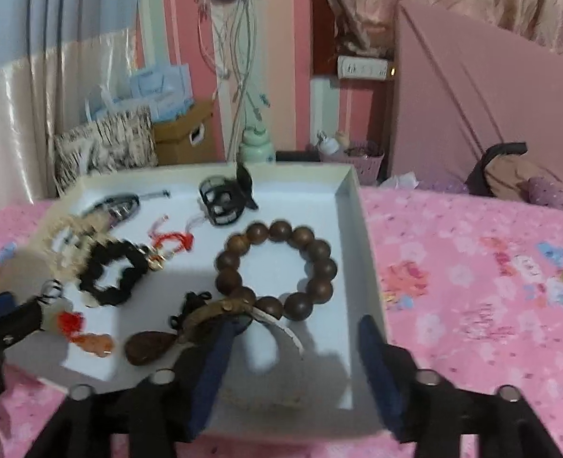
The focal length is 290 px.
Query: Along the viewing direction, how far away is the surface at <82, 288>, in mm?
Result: 203 millimetres
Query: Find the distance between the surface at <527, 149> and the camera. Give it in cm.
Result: 66.8 centimetres
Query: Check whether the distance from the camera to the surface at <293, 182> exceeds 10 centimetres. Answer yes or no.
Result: yes
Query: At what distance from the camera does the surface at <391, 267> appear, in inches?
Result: 8.7 inches
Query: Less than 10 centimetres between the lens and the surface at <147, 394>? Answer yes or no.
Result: yes
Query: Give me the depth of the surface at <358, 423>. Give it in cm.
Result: 13.4 centimetres
